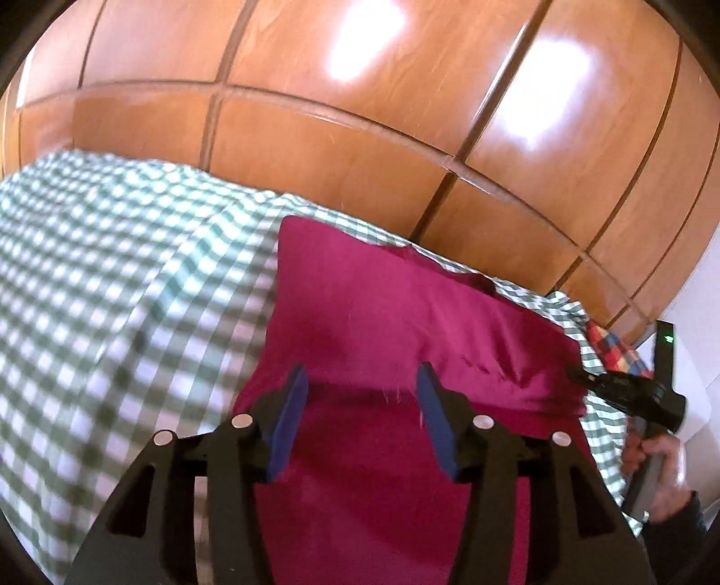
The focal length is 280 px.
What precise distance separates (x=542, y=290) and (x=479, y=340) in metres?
0.461

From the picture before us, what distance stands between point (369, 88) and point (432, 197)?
0.214m

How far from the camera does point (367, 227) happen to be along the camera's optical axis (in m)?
0.400

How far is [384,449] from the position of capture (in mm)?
169

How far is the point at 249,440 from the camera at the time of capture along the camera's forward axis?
0.070 m

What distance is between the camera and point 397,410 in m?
0.193

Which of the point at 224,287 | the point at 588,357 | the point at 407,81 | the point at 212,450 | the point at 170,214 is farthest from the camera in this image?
the point at 588,357

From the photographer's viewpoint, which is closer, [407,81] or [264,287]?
[264,287]

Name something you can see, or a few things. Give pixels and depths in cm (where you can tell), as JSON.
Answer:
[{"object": "glossy wooden panelled wardrobe", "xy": [360, 113], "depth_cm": 35.2}, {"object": "green-and-white checked cover", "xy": [113, 270]}, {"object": "magenta garment", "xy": [383, 315], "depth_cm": 23.0}]

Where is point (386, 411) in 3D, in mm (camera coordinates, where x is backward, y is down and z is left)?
(-190, 80, -20)

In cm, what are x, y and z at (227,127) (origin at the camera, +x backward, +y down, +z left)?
(-35.0, -28.5, 21.5)

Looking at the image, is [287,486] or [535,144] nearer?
[287,486]

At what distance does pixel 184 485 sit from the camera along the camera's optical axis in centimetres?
5.4

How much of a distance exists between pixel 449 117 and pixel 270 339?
0.411 meters

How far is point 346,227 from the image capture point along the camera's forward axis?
0.368 metres

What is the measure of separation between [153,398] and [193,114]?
0.446 metres

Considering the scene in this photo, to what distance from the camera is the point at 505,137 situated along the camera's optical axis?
357mm

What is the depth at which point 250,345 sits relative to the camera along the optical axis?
0.644 ft
